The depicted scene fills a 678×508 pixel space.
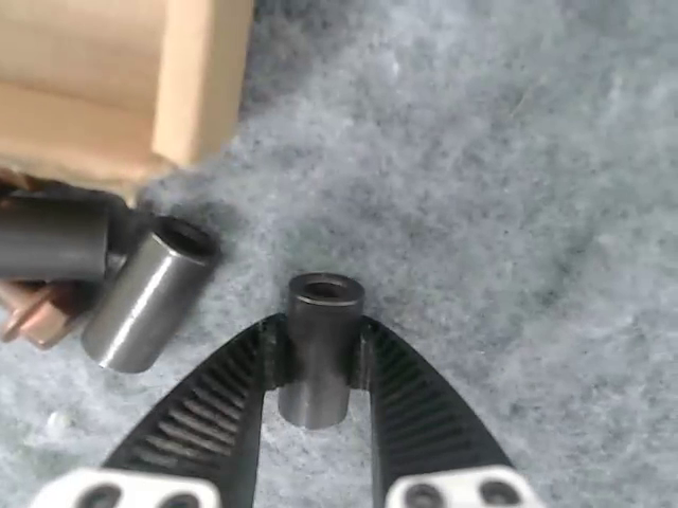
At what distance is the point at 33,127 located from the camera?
7.3 cm

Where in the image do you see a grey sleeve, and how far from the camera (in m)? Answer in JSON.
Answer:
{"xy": [148, 301], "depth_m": 0.104}

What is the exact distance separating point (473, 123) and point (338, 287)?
4.9 centimetres

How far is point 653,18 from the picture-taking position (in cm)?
10.2

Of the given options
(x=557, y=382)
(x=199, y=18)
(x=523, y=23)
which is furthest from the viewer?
(x=557, y=382)

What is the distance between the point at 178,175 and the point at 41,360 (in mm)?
64

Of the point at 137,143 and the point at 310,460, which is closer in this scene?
the point at 137,143

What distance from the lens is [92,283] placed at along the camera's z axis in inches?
4.65

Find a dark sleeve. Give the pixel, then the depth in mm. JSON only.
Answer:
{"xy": [319, 343], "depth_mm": 109}

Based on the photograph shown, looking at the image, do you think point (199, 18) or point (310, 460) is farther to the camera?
point (310, 460)

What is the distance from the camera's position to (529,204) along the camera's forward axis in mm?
114

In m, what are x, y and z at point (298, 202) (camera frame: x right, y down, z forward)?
(-0.012, -0.012, 0.114)

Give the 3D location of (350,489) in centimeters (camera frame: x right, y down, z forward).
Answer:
(0.0, 6.8, 13.9)

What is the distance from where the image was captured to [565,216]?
115 mm

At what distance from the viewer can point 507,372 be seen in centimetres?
12.8

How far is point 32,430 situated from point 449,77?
0.144 m

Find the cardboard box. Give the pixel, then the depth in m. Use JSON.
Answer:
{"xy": [196, 91], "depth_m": 0.063}

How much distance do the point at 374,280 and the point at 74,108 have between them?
7.4 cm

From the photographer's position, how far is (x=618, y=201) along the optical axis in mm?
114

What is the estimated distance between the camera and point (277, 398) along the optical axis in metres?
0.130
